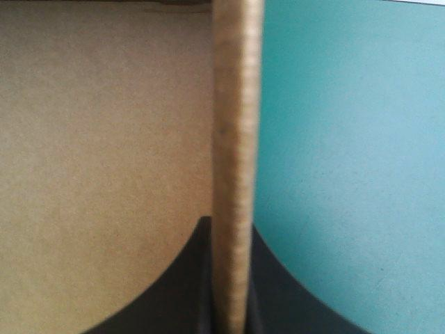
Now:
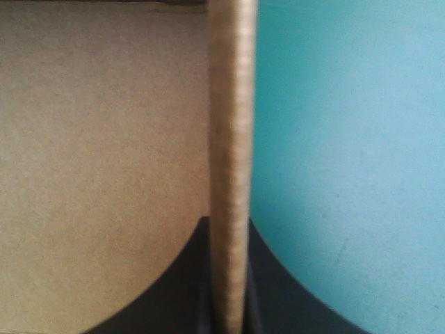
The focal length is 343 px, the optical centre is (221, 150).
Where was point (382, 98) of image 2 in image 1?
[343, 98]
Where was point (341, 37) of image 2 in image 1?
[309, 46]
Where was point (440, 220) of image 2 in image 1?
[390, 200]
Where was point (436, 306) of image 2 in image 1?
[386, 272]
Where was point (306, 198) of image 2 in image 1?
[279, 185]
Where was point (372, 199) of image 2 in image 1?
[334, 184]
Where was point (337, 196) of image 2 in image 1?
[305, 183]
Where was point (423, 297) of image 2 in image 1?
[376, 265]
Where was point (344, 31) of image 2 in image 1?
[312, 42]
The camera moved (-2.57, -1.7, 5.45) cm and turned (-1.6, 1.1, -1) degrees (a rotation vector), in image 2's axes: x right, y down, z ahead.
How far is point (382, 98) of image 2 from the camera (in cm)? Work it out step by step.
Match in image 1: (343, 98)
Lens distortion: small
Without the rotation = (343, 98) rotated by (1.6, -1.1, 1) degrees = (337, 91)
Shift in x = 337 - 382 = -45 px
Pixels from centre = 337 - 221 = 116 px
Depth = (focal length * move right - pixels from centre * move ahead) / shift = (343 * (-2.57) - 116 * 5.45) / (-45) = (-881.51 - 632.2) / (-45) = -1513.71 / (-45) = 33.6 cm
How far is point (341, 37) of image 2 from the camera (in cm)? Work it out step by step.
Match in image 1: (309, 46)
Lens distortion: small
Without the rotation = (309, 46) rotated by (1.6, -1.1, 1) degrees = (305, 37)
Shift in x = 305 - 341 = -36 px
Pixels from centre = 305 - 221 = 84 px
Depth = (focal length * move right - pixels from centre * move ahead) / shift = (343 * (-2.57) - 84 * 5.45) / (-36) = (-881.51 - 457.8) / (-36) = -1339.31 / (-36) = 37.2 cm
